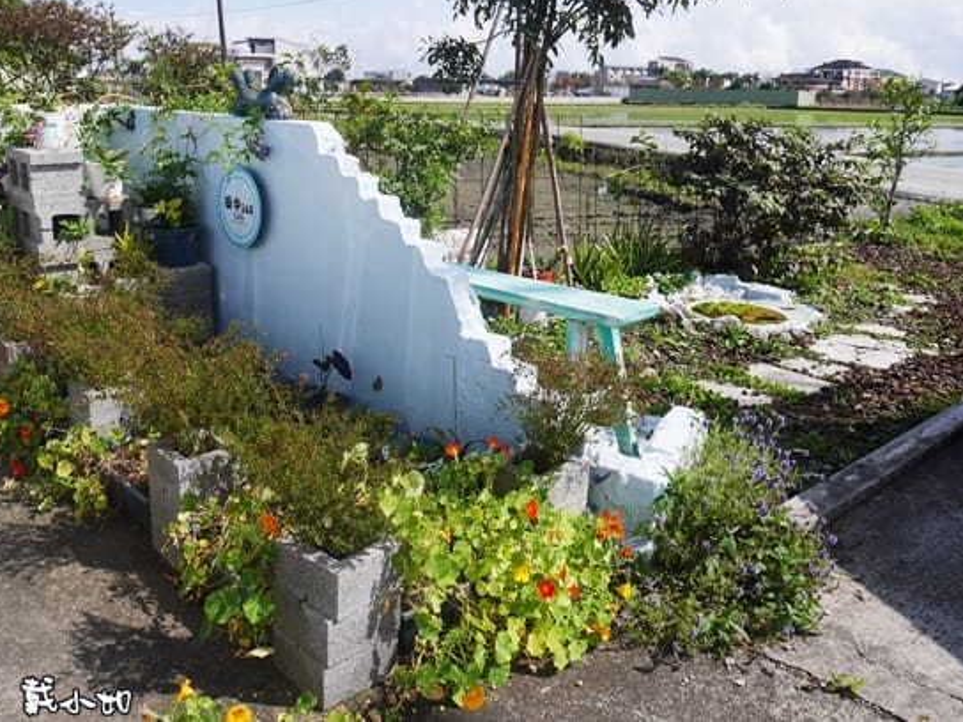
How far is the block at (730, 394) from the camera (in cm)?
396.0
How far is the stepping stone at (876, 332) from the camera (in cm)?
501.1
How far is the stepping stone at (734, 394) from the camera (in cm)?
396.0
